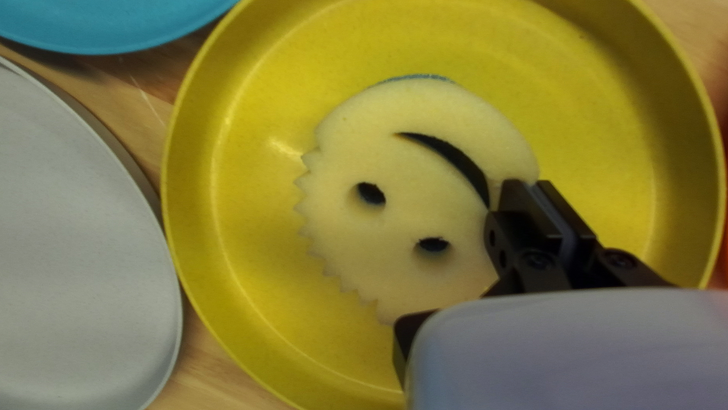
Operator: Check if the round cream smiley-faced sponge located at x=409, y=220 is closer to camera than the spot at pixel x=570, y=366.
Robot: No
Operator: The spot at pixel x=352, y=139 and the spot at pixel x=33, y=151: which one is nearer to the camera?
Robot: The spot at pixel x=352, y=139.
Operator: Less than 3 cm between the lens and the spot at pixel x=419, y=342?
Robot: No
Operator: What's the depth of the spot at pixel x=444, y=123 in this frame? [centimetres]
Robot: Estimated at 14.4 cm.
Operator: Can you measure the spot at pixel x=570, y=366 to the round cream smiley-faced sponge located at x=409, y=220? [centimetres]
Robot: 10.3 cm
